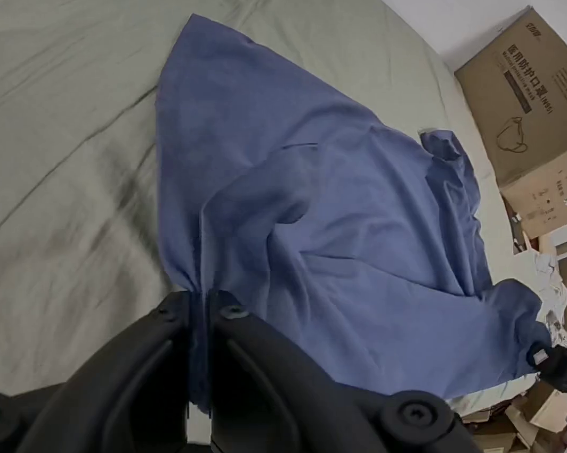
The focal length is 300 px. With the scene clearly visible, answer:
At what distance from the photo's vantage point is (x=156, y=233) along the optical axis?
181mm

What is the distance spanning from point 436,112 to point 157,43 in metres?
0.628

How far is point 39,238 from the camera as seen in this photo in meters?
0.135

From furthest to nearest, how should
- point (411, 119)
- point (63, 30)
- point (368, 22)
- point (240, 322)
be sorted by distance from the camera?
point (368, 22) > point (411, 119) > point (63, 30) > point (240, 322)

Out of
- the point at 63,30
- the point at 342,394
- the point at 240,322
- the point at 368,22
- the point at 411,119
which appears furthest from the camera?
the point at 368,22

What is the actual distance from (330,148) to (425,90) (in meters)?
0.537

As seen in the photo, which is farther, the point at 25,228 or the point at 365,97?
the point at 365,97

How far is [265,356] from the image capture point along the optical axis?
0.244ft

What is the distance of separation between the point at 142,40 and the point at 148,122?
0.311ft

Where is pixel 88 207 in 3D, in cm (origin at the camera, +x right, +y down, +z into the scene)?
(-11.8, -0.8, 15.8)

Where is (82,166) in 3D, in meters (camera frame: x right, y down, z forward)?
(-0.127, -0.036, 0.161)

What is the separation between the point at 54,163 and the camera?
0.488 ft

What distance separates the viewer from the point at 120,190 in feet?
0.568

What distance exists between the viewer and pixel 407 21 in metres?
0.938

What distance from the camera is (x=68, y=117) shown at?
16.1cm

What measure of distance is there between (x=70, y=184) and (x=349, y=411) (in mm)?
185

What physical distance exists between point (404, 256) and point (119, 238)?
0.277 m

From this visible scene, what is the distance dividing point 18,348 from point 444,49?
4.763 ft

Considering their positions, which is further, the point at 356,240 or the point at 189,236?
the point at 356,240

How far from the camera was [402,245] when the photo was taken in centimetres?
32.2

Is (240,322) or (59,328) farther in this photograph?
(59,328)

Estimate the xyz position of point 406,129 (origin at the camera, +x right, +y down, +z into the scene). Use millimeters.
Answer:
(212, -149, 470)

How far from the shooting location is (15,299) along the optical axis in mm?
119
